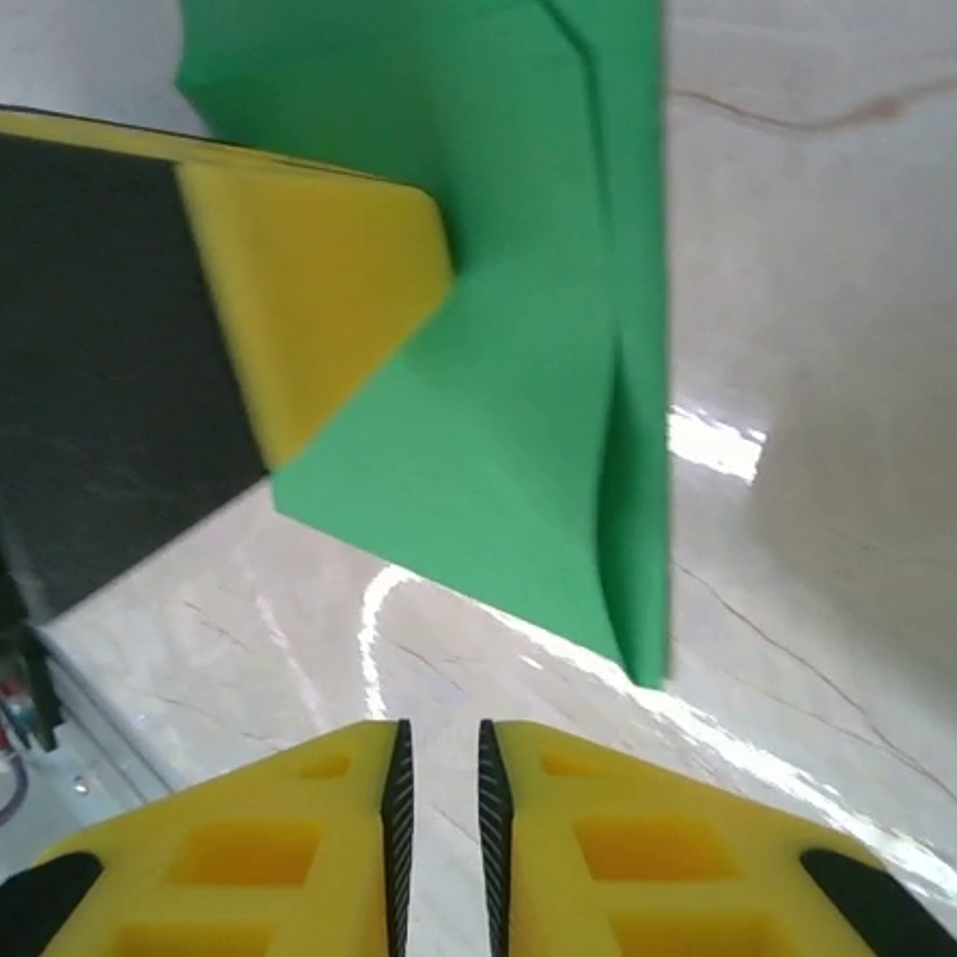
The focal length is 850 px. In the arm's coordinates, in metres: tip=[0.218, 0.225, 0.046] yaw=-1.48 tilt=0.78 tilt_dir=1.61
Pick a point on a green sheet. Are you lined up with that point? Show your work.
Green sheet: pixel (468, 61)
Going straight down, the gripper lands at: (639, 609)
Gap right in the picture ≈ -0.031 m
Gap up in the picture ≈ 0.071 m
Picture right, in the arm's axes = (cos(yaw), sin(yaw)) = (cos(-1.48), sin(-1.48)) = (0.091, -0.996)
Picture up, in the arm's axes = (-sin(yaw), cos(yaw)) = (0.996, 0.091)
Move = gap right × picture right + gap up × picture up = -0.031 × (0.091, -0.996) + 0.071 × (0.996, 0.091) = (0.068, 0.037) m
Goal = tip + move = (0.218, 0.225) + (0.068, 0.037) = (0.286, 0.262) m
Distance to move = √(0.068² + 0.037²) = 0.077 m
Lined up (within 0.02 m)? 0.077 ≥ 0.02, so no
